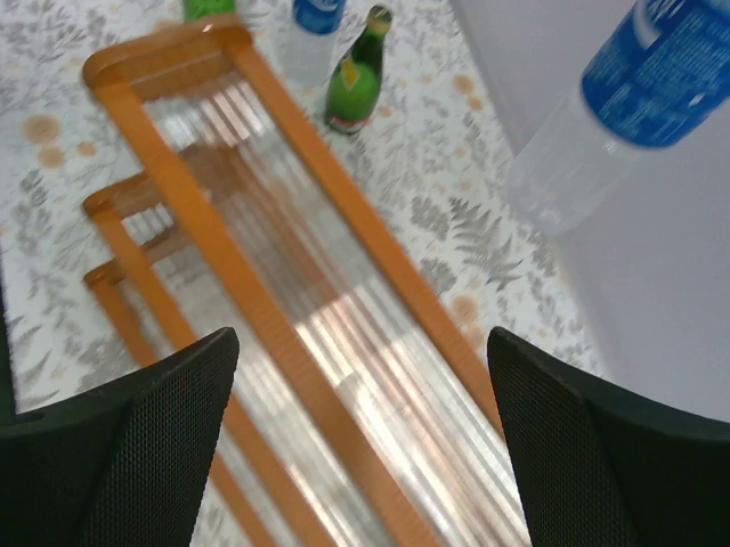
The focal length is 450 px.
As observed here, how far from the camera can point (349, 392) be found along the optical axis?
0.824ft

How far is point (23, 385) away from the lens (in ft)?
1.477

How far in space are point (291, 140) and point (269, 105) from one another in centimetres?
2.8

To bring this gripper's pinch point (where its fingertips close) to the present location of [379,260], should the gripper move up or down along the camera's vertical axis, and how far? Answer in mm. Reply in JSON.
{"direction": "up", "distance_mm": 30}

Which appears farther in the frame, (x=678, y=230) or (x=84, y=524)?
(x=678, y=230)

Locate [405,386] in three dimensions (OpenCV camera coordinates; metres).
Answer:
(0.023, 0.063, 0.262)

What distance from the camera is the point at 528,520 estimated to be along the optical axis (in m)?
0.110

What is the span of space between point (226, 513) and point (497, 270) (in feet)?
1.515

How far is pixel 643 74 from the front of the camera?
8.61 inches

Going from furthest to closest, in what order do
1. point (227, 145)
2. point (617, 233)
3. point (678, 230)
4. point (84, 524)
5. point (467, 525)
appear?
point (617, 233)
point (678, 230)
point (227, 145)
point (467, 525)
point (84, 524)

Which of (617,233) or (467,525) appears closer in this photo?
(467,525)

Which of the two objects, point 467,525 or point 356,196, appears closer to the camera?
point 467,525

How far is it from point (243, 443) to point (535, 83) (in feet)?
2.181

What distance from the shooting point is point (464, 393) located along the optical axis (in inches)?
10.58

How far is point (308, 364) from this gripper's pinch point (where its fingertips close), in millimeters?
103

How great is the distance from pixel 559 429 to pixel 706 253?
1.815 feet

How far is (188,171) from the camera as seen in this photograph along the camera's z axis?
264mm

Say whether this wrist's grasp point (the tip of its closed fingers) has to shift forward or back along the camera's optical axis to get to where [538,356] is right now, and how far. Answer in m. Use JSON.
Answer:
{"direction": "back", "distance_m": 0.036}

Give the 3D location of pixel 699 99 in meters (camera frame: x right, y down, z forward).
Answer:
(0.162, -0.087, 0.215)

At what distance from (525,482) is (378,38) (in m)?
0.507

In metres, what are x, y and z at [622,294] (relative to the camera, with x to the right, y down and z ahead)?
(0.360, 0.023, 0.624)

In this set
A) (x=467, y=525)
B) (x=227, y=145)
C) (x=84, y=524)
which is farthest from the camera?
(x=227, y=145)

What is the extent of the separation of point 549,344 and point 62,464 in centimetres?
65.0

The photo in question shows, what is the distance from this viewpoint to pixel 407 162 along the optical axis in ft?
2.173

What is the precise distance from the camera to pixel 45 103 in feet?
1.776

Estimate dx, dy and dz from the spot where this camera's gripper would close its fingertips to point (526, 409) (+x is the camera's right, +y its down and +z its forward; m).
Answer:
(0.042, 0.014, -0.037)

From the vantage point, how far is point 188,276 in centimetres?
52.6
